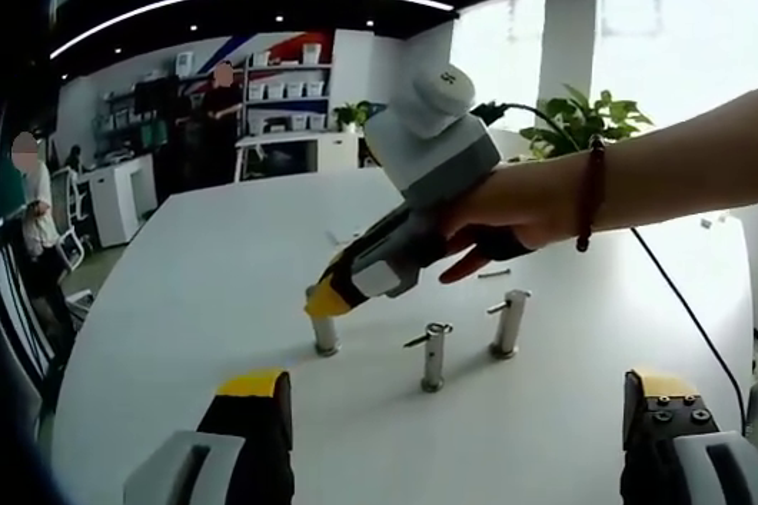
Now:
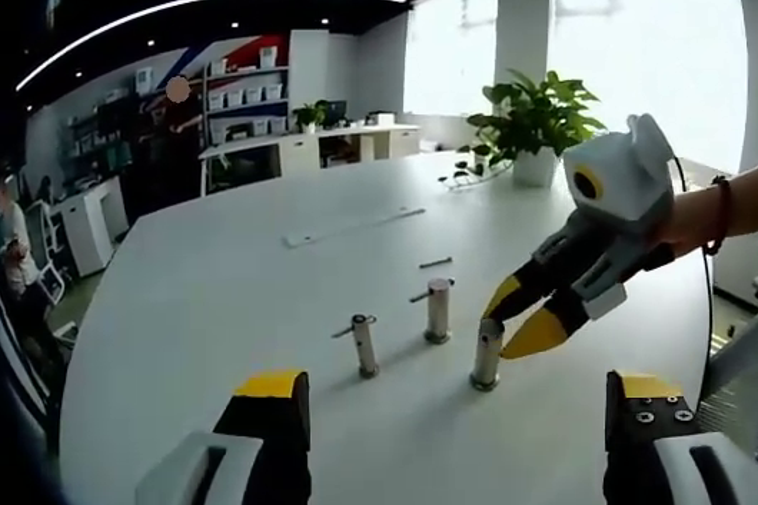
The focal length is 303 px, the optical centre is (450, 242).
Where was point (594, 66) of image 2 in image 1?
[640, 87]
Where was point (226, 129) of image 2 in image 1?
[264, 120]
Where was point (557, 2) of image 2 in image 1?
[603, 21]
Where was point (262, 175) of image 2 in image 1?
[297, 169]
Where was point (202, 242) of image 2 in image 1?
[239, 227]
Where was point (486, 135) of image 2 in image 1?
[538, 149]
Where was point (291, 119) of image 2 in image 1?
[331, 117]
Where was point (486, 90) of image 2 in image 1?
[541, 104]
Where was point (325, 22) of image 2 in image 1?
[370, 24]
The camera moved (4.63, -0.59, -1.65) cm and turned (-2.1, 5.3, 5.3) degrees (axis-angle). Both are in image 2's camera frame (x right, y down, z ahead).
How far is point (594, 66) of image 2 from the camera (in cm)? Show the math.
Same point in image 1: (640, 87)
Lens distortion: too large to triangulate
Depth by eye ≈ 209.5 cm
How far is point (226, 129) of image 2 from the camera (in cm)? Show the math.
Same point in image 1: (264, 120)
Lens distortion: too large to triangulate
Depth by eye ≈ 376.8 cm
